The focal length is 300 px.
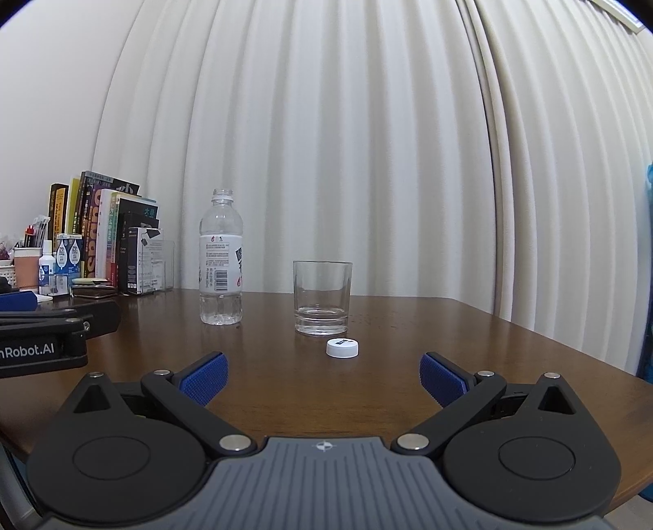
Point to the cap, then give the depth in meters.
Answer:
(343,347), 0.269 meters

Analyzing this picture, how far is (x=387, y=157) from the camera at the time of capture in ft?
2.408

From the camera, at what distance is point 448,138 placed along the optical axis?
2.377 feet

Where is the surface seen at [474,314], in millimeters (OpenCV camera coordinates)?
(260, 57, 487)

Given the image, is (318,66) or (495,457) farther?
(318,66)

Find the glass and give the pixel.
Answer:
(323,298)

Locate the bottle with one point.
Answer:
(220, 261)

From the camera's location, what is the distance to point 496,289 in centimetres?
73.2

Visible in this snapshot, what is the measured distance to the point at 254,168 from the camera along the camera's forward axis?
30.24 inches

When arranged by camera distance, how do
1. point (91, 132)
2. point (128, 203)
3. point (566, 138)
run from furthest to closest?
point (91, 132)
point (566, 138)
point (128, 203)

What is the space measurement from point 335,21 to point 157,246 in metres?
0.879

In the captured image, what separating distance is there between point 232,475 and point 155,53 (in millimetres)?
1273

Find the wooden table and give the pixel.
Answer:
(408, 326)

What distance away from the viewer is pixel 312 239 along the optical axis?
78.6cm

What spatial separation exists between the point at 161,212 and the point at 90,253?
0.261m

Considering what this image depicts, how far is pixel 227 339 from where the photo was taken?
0.318 metres

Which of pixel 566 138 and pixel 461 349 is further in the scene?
pixel 566 138

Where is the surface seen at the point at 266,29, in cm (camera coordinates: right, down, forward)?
(-19.5, -82.9, 72.5)

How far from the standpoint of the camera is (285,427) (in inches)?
6.07

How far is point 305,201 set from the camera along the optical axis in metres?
0.773

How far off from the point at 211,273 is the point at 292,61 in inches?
29.01
